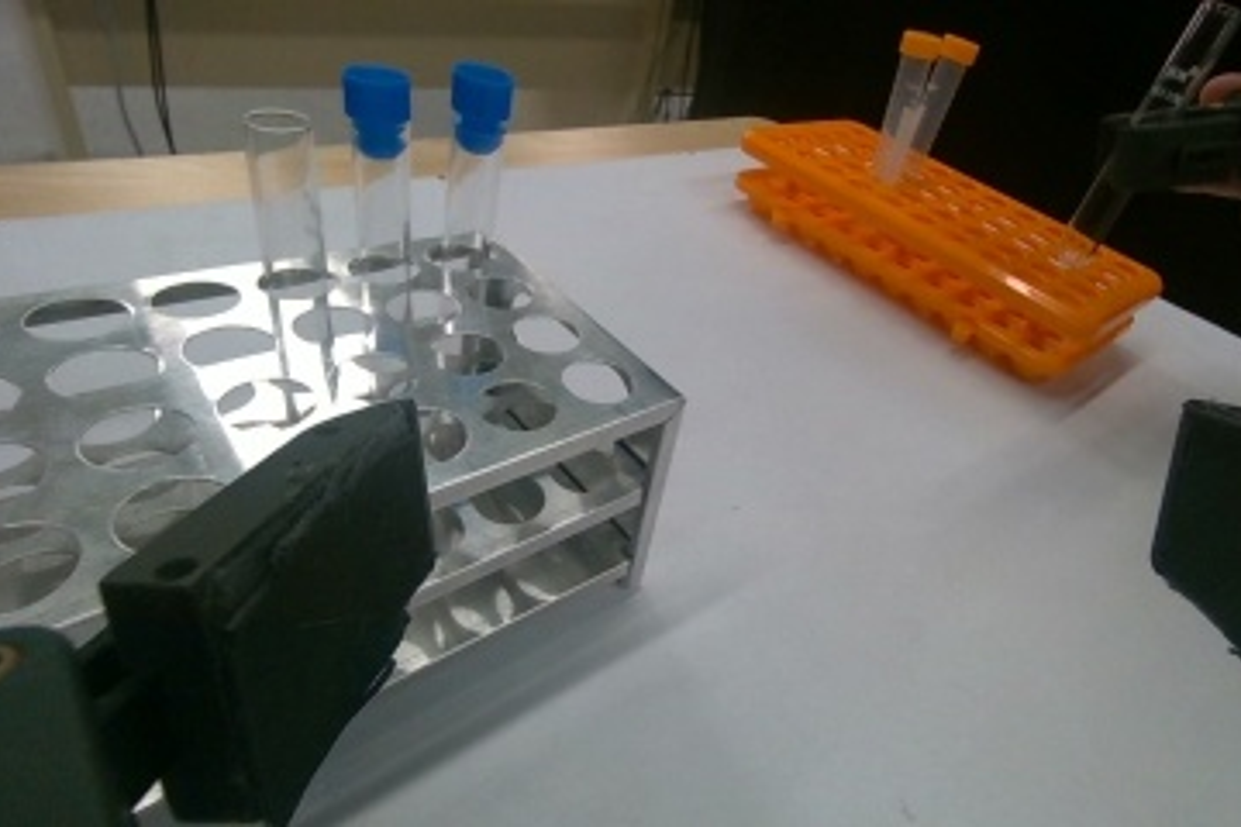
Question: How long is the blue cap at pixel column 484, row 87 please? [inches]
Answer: About 0.9 inches.

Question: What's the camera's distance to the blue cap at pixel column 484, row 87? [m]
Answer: About 0.193 meters.

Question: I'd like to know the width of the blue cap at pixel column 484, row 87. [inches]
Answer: About 0.6 inches.

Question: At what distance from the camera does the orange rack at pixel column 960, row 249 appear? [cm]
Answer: About 39.7 centimeters.

